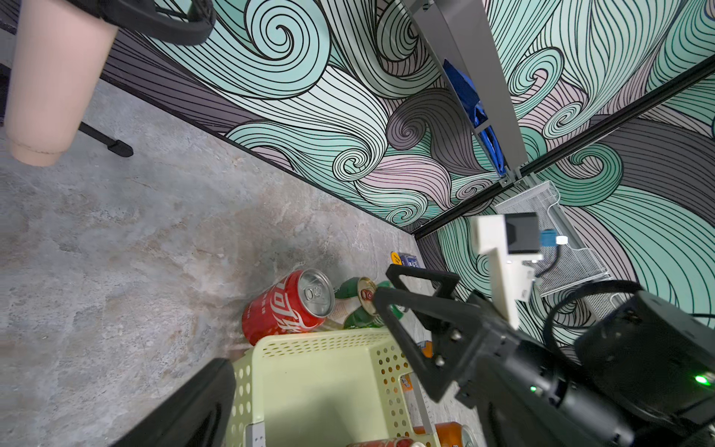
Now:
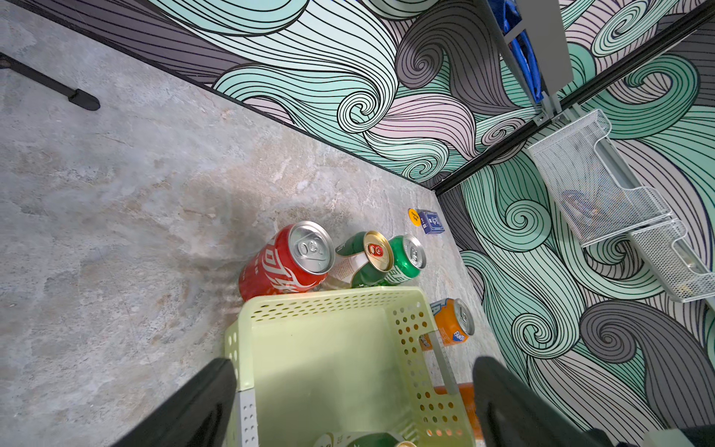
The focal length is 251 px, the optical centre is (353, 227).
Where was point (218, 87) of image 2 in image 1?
[230, 136]
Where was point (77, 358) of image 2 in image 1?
[96, 390]
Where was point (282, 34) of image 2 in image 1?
[293, 100]
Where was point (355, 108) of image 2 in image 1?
[349, 162]
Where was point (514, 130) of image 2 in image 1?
[483, 188]
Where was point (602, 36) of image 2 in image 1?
[550, 124]
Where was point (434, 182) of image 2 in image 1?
[414, 227]
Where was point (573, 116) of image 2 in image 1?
[531, 183]
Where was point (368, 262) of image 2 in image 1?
[360, 305]
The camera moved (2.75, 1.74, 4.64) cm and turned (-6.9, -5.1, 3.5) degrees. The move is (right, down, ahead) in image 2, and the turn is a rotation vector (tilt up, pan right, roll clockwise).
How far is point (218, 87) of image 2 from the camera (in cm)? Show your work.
Match in image 1: (230, 136)
Lens distortion: small, but non-square pixels can throw off triangulation
Estimated depth ≈ 43.0 cm
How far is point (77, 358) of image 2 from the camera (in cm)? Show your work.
Match in image 1: (96, 390)
Lens distortion: small, but non-square pixels can throw off triangulation
Estimated depth ≈ 19.4 cm
